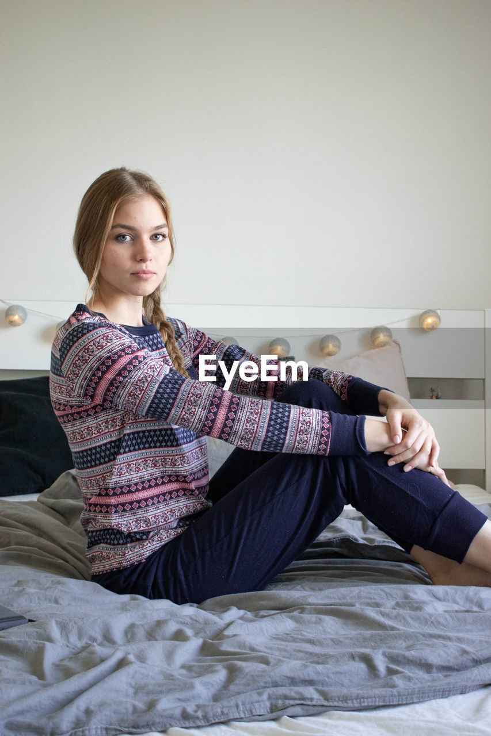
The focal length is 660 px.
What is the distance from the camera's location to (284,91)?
8.10ft

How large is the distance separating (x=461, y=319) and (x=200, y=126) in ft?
3.95

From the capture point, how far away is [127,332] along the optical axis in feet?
4.03

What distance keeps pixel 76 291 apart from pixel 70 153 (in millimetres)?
498

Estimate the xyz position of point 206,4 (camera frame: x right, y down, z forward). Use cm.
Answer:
(-14, -133, 242)

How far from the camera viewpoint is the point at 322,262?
251 centimetres

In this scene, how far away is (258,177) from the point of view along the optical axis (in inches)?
97.4

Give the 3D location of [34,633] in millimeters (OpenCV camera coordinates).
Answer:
(-289, 365, 908)

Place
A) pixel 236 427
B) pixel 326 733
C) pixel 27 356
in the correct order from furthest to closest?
pixel 27 356, pixel 236 427, pixel 326 733

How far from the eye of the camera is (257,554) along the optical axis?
3.54 ft

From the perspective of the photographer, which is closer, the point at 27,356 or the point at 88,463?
the point at 88,463

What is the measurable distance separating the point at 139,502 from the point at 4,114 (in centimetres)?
182

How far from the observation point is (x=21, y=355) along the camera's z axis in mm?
2328

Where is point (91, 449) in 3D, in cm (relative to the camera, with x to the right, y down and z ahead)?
(-26, 14, 112)

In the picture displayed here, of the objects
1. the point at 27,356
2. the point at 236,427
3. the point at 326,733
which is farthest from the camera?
the point at 27,356

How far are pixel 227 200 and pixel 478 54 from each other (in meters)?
1.10

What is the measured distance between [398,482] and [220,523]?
293 mm

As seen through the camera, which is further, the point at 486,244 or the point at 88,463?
the point at 486,244

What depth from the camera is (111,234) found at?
1227mm

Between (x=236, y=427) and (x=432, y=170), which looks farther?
(x=432, y=170)

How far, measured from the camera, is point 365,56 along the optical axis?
8.13 ft

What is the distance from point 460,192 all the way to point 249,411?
185cm

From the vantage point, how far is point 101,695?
75 centimetres
